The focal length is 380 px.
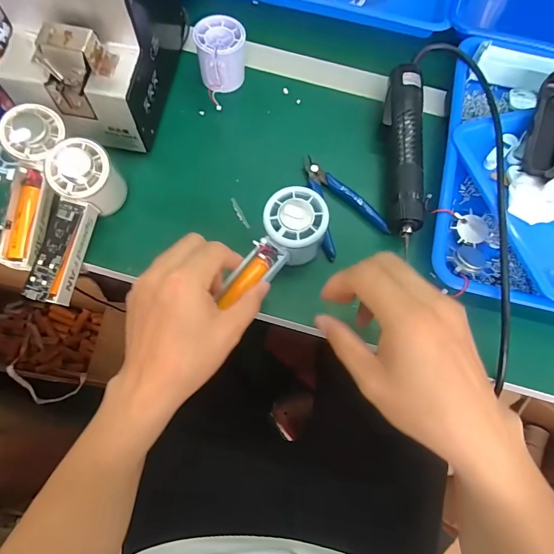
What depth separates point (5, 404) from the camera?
3.008 ft

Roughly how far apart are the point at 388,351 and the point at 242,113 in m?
0.341

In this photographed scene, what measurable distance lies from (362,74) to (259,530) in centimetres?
70.3

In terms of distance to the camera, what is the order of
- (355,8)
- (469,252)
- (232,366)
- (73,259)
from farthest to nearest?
(232,366) > (355,8) > (469,252) > (73,259)

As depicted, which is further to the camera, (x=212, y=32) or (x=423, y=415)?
(x=212, y=32)

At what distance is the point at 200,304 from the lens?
0.280 meters

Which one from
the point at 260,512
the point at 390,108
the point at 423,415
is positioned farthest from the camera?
the point at 260,512

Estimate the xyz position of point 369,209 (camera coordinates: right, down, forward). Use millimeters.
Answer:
(97, -69, 409)

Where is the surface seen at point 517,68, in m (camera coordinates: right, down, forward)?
(0.283, -0.243, 0.472)

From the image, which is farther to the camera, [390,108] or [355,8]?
[355,8]

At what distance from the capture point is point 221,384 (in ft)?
2.403

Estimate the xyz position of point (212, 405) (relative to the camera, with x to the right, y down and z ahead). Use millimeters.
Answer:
(-128, 254, 716)

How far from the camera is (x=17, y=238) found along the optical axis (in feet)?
1.163

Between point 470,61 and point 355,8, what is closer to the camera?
point 470,61

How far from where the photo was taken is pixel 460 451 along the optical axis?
227mm

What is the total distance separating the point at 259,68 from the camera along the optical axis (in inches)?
18.74

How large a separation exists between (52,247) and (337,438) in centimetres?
54.1

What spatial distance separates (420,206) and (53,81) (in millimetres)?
368

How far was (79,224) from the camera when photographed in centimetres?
35.2

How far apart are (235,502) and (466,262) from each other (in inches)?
21.97

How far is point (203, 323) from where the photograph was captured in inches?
11.00

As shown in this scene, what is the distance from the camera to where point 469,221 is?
1.342ft

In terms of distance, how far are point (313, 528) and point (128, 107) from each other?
649 millimetres
